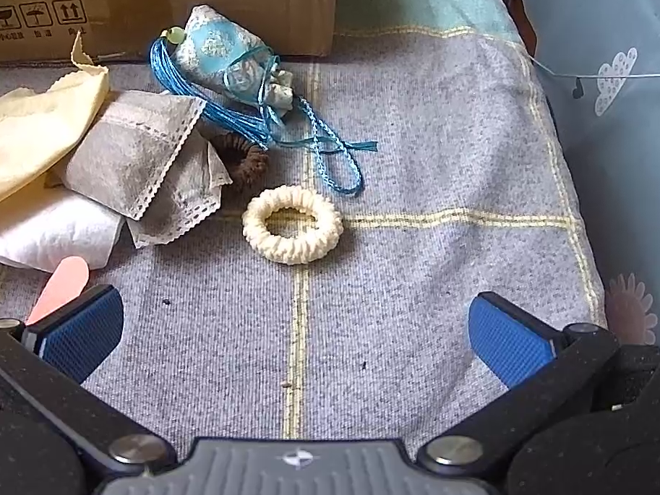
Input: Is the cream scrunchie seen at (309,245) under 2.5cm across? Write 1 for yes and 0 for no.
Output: 0
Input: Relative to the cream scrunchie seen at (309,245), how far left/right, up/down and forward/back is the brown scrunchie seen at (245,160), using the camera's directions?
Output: Left by 3.2cm; up by 3.9cm; forward by 2.6cm
